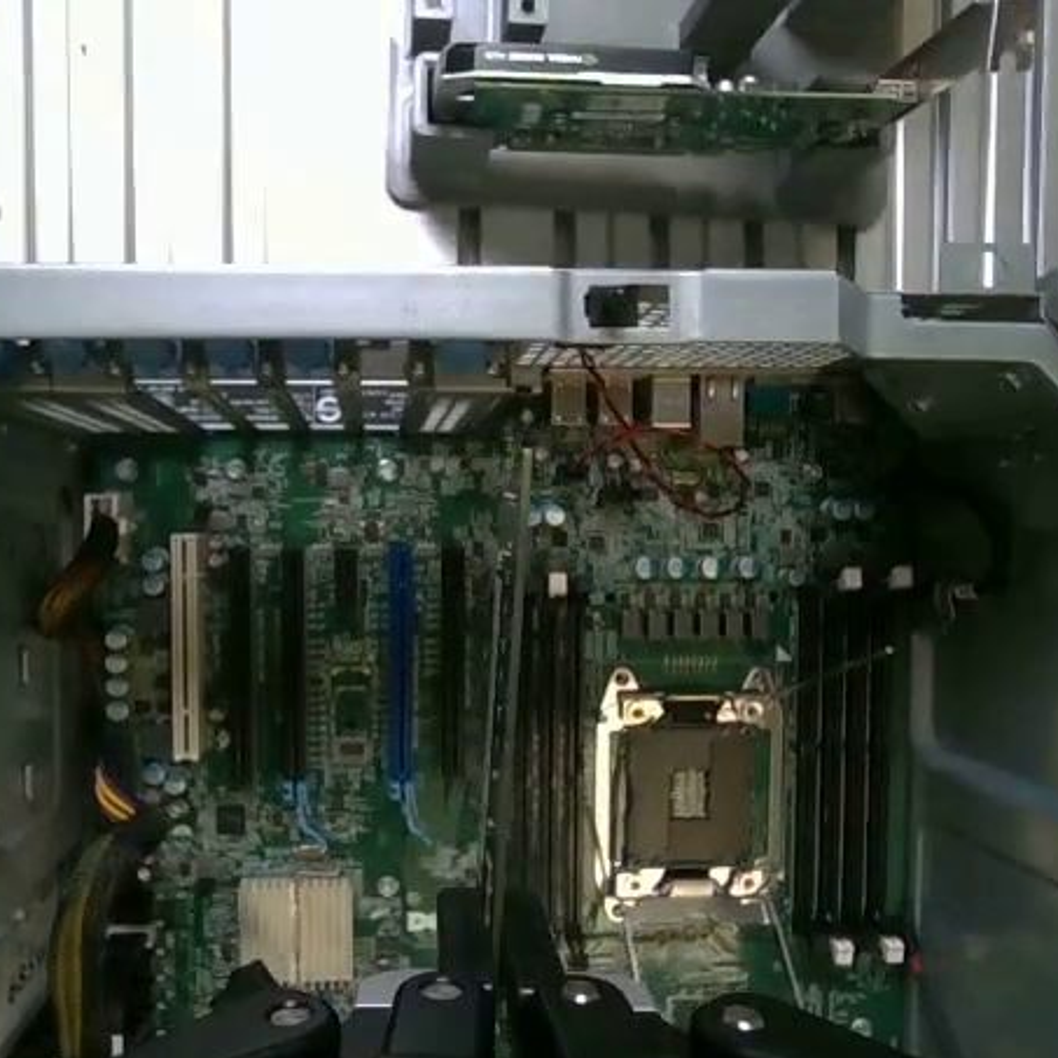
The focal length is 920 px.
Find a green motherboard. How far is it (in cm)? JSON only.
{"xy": [311, 620], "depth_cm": 36.2}
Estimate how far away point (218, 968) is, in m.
0.365
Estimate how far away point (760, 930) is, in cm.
37.5
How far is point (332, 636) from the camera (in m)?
0.363
